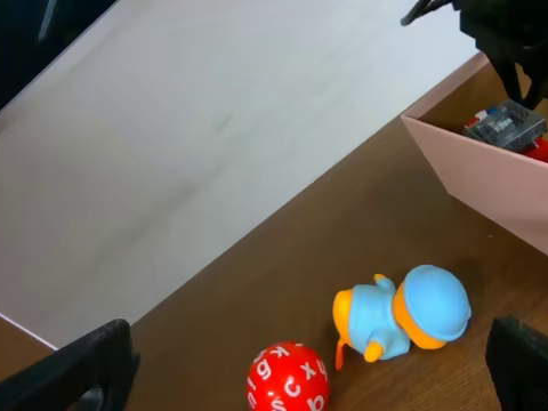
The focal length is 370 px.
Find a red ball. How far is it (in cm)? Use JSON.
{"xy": [287, 375], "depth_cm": 26.6}
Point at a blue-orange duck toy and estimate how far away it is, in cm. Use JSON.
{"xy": [386, 317], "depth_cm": 27.6}
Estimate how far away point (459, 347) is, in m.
0.260
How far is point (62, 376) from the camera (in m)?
0.068
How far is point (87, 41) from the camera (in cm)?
50.7
